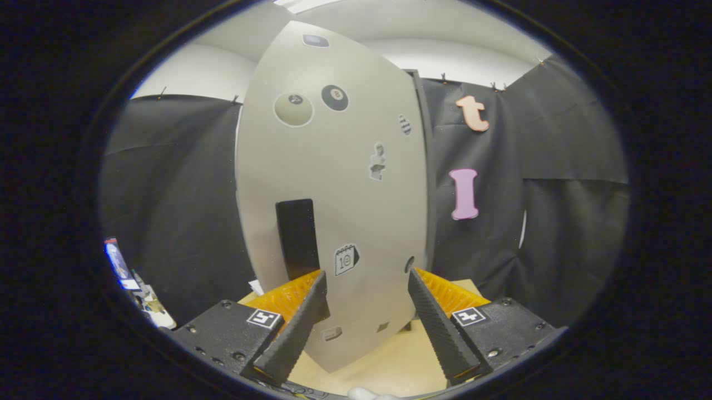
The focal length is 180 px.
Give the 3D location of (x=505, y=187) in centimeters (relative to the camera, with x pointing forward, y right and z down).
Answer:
(73.3, 78.8, -9.2)

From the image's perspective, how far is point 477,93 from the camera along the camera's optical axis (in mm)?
690

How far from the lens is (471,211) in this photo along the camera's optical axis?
0.810 meters

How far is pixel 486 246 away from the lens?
800 millimetres

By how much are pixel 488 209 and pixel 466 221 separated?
152mm

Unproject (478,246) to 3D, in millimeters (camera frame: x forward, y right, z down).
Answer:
(816, 658, 289)

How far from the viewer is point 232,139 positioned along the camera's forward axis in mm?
843

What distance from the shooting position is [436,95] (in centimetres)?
78.6

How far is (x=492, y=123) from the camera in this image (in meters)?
0.704

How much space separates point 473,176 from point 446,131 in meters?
0.308

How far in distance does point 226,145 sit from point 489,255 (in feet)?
5.747

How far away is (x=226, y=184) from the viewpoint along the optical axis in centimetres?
83.7

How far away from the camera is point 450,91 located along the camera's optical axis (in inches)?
29.50

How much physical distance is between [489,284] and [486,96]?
1.343 m

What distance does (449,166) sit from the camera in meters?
0.826

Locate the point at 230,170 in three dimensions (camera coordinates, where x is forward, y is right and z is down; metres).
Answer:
(0.855, -0.796, -0.218)

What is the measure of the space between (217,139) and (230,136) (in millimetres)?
96

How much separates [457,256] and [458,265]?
0.072 meters
